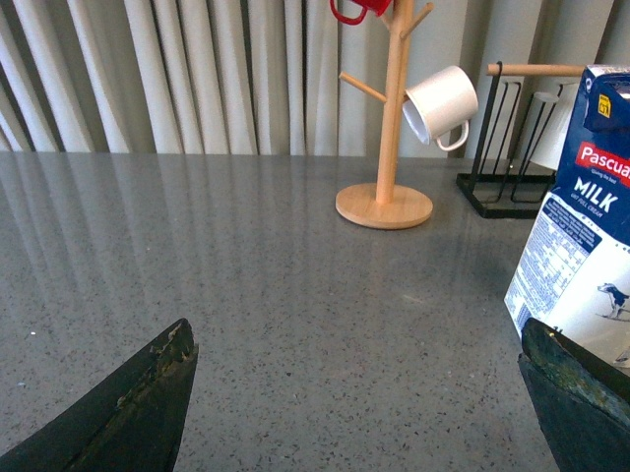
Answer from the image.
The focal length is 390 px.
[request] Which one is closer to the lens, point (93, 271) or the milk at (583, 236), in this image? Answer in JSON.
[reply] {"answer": "milk at (583, 236)"}
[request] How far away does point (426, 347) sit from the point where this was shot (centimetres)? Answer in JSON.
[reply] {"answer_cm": 30.7}
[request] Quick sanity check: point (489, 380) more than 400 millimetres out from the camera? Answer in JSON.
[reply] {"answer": false}
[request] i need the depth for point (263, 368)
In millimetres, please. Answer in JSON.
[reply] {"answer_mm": 285}
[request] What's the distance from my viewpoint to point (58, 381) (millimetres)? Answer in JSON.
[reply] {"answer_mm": 272}
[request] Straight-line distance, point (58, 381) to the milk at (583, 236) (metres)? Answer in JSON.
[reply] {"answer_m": 0.371}
